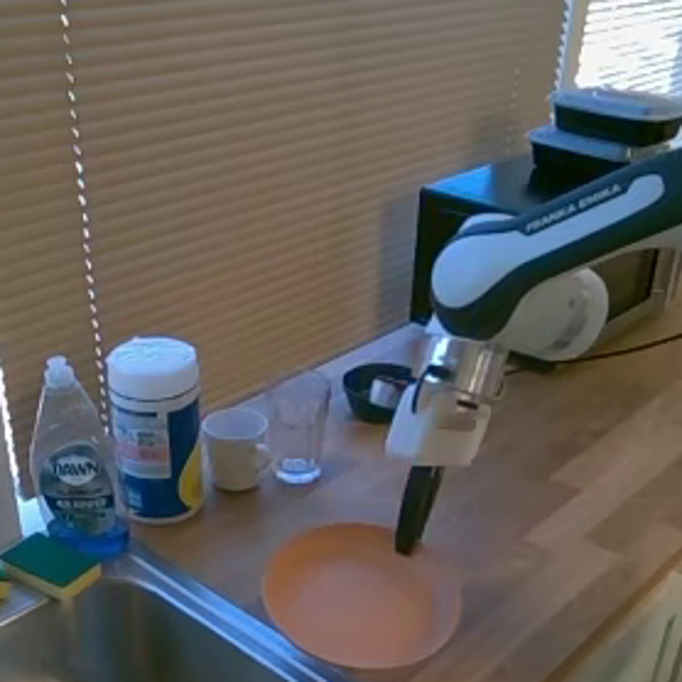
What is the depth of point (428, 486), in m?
1.00
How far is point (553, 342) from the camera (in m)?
0.89
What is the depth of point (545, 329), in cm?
87.3
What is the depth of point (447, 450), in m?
1.00
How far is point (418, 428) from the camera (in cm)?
92.1
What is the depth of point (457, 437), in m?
1.02
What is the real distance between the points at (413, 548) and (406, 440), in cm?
14.6
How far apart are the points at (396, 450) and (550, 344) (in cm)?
16.8
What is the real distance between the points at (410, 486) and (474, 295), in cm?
24.2
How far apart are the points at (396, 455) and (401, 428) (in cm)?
2.6
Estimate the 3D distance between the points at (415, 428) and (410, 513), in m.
0.12
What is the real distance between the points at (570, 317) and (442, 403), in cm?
14.1
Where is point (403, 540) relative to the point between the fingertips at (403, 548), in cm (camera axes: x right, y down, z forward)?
-0.1, -0.8, -0.9
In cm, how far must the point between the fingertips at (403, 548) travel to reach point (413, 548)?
1.4
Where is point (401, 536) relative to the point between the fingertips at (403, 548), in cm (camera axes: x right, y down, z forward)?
-0.4, -1.3, -0.8
